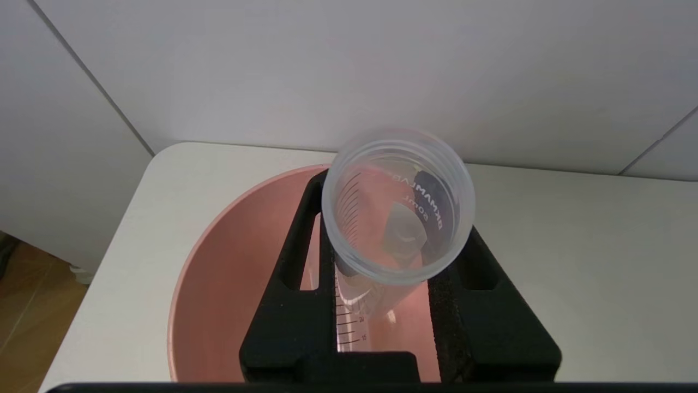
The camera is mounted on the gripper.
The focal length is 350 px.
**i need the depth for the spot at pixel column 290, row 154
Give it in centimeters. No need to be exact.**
29 cm

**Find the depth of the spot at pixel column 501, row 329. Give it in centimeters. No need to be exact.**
7 cm

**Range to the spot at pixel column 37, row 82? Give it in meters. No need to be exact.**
0.25 m

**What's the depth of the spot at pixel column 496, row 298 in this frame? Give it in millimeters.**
76 mm

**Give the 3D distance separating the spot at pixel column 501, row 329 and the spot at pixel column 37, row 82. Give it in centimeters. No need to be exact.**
33 cm

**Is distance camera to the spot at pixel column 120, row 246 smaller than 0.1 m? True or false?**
false

